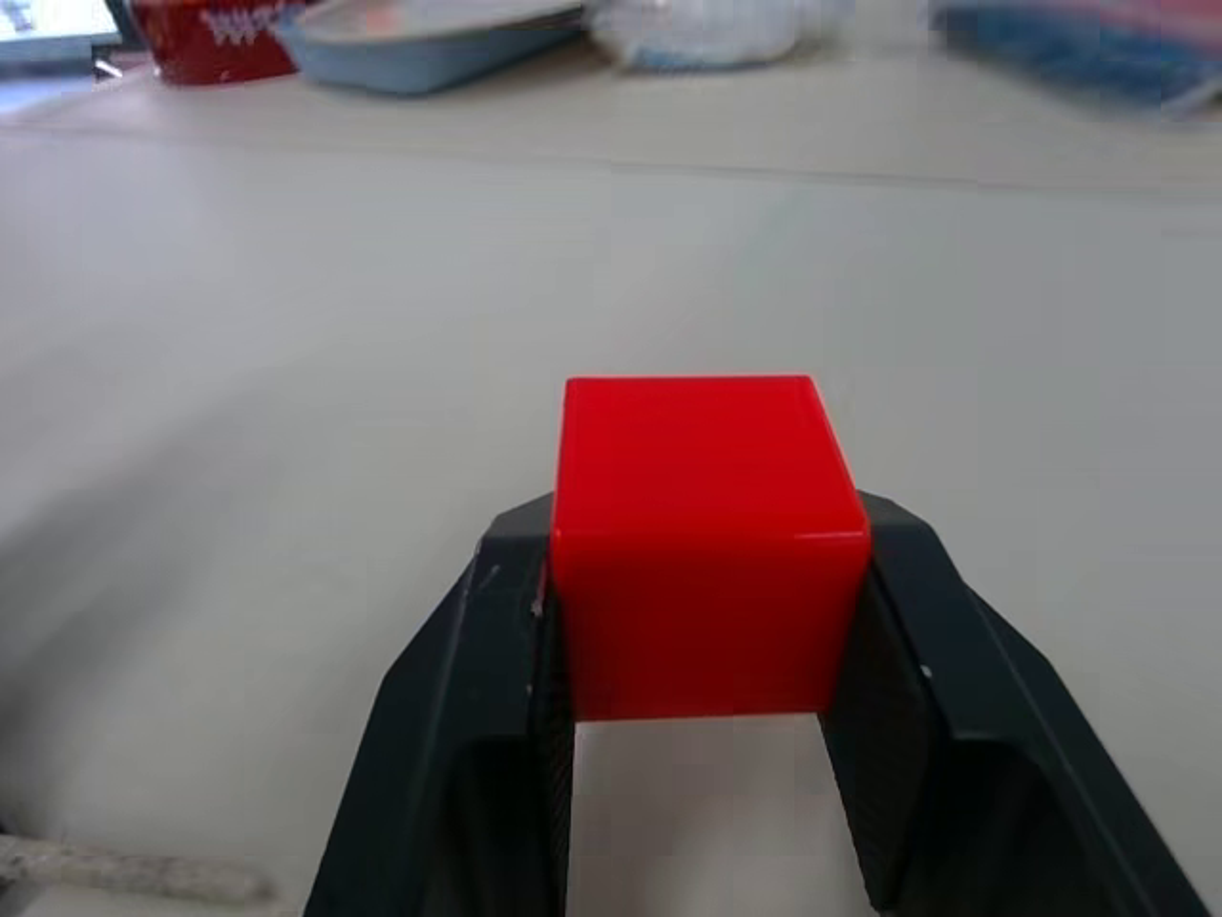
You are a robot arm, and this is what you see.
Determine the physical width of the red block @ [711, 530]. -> 2.9 centimetres
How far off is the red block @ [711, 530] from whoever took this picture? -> 6.7 centimetres
